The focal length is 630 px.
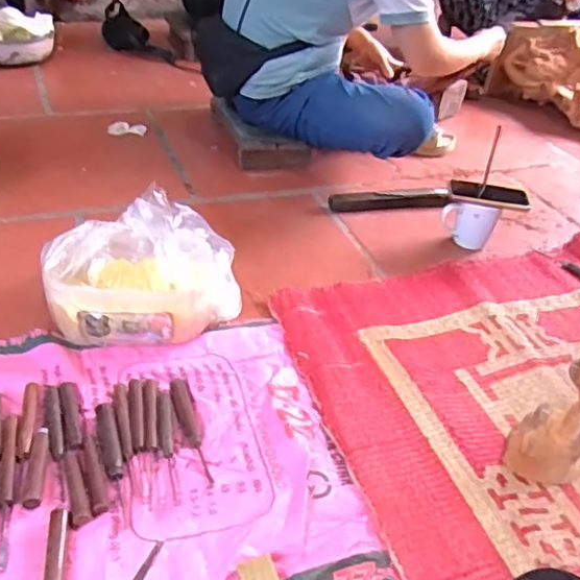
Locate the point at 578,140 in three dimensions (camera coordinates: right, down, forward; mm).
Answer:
(793, -412, 1822)

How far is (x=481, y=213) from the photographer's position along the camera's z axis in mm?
1237

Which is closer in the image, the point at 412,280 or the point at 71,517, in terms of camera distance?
the point at 71,517

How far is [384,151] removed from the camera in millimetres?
1302

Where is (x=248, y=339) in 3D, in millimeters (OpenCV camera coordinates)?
(-64, 77, 981)

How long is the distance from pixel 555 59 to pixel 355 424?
4.936 feet

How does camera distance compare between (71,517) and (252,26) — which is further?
(252,26)

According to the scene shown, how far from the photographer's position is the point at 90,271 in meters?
0.913

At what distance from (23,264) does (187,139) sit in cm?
66.4

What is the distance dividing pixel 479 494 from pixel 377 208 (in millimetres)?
707

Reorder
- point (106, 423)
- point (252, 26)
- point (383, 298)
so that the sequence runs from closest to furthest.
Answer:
point (106, 423) < point (383, 298) < point (252, 26)

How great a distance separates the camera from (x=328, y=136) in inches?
54.15

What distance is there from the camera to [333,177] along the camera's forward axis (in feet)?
4.929

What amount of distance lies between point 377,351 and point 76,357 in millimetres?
453

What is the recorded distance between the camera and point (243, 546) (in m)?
0.691

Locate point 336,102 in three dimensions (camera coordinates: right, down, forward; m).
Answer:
(0.095, -0.389, 1.344)

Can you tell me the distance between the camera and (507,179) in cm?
156.6

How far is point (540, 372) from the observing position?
1002 mm

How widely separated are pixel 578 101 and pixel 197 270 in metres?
1.353

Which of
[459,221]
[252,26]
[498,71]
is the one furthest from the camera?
[498,71]

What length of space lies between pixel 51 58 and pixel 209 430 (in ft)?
5.101

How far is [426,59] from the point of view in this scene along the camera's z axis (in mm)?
1512

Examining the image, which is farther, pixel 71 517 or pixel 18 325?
pixel 18 325
